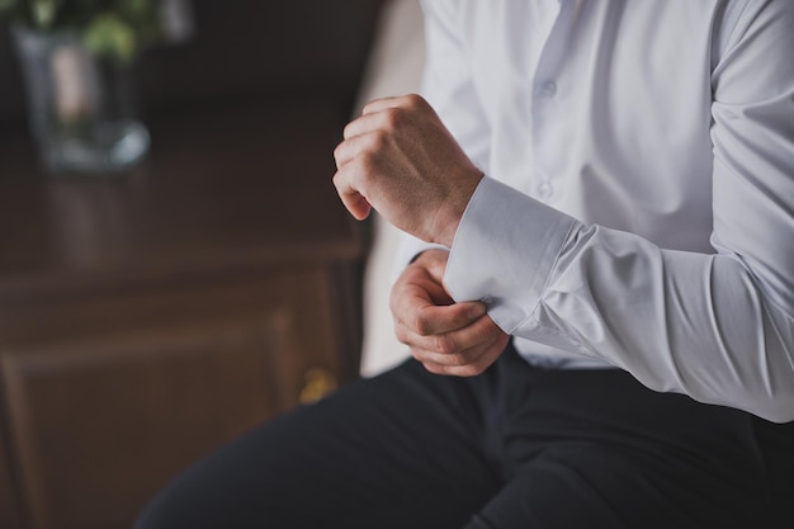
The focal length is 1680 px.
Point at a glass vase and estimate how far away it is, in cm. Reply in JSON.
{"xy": [79, 105], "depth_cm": 205.6}
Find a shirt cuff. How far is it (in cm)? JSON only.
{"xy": [505, 251], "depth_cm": 124.1}
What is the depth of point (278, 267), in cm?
186.9
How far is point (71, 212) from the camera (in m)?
1.97
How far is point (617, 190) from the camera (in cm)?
134.7
